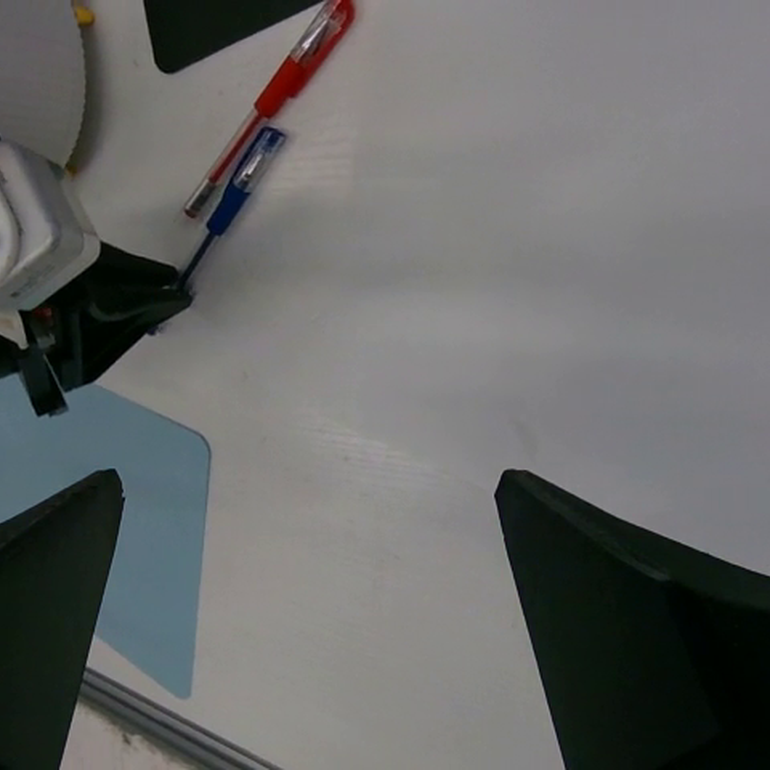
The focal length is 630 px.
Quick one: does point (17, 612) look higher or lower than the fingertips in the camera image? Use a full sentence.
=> Point (17, 612) is lower in the camera image.
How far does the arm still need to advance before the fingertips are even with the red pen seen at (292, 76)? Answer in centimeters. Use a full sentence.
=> Along the tool axis, the red pen seen at (292, 76) sits beyond the tool tip by 22.1 cm.
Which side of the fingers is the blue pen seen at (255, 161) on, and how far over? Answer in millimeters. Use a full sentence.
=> Compared with the fingertips, the blue pen seen at (255, 161) sits off to the side by 26 mm left.
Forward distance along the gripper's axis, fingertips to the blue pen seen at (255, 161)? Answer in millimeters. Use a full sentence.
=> The approach depth from the fingertips to the blue pen seen at (255, 161) is about 214 mm.
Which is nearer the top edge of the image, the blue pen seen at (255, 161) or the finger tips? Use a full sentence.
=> The blue pen seen at (255, 161) is nearer the top of the image than the finger tips.
